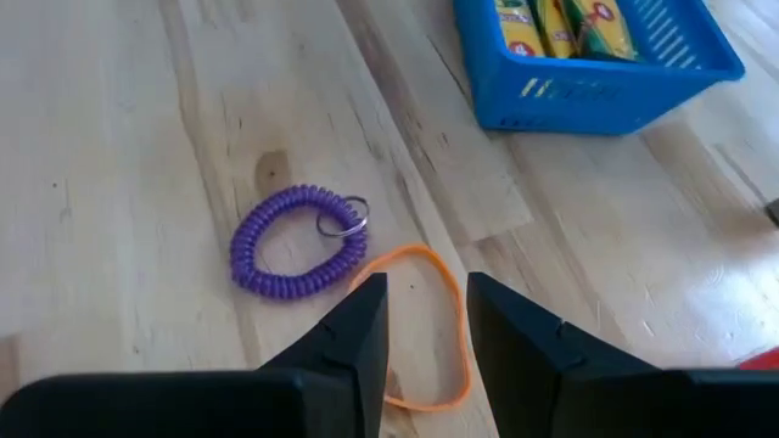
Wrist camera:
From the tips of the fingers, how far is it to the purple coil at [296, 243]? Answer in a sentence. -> The straight-line distance between the gripper tips and the purple coil at [296, 243] is 0.079 m.
